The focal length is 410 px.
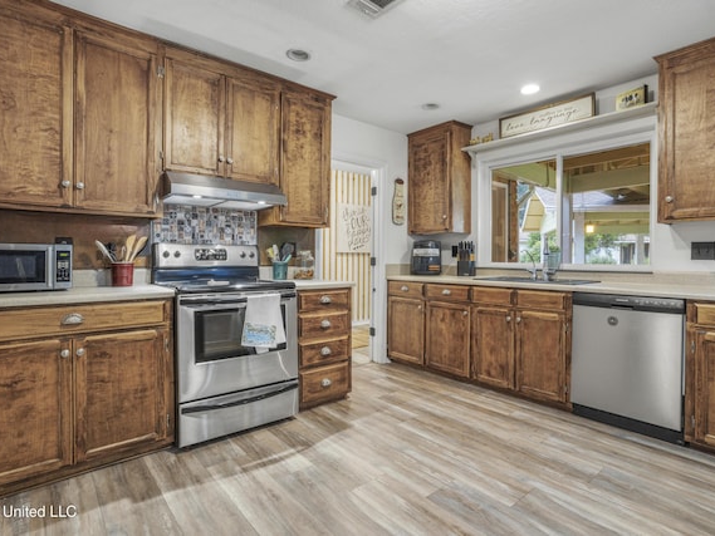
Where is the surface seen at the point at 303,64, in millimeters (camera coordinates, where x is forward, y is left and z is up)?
(2877, 379, 1438)

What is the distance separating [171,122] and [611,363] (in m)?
3.26

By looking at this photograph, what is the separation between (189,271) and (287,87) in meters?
1.58

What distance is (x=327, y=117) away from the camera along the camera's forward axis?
11.1ft

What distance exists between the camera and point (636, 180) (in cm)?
316

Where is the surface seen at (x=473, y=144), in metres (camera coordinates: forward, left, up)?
(4.04, -1.16, 1.24)

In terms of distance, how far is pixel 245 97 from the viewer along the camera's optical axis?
2935 mm

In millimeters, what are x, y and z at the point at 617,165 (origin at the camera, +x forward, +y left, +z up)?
(3292, -2151, 851)

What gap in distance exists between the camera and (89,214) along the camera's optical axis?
2472mm

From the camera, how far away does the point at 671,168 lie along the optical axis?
263 cm

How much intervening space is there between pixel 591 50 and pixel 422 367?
9.44ft

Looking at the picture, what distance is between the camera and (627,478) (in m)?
2.01

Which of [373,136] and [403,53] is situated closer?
[403,53]

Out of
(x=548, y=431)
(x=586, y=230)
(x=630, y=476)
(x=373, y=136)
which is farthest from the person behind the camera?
(x=373, y=136)

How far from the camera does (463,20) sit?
2291 millimetres

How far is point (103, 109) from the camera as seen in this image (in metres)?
2.42

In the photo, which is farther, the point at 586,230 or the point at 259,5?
the point at 586,230

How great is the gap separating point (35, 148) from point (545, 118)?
3.64 meters

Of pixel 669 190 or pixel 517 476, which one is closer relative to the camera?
pixel 517 476

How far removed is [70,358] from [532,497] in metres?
2.31

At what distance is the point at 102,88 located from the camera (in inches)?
94.9

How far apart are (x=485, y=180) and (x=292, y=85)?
2.15 m

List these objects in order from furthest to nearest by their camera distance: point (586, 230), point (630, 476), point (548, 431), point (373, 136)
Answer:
point (373, 136) > point (586, 230) > point (548, 431) > point (630, 476)
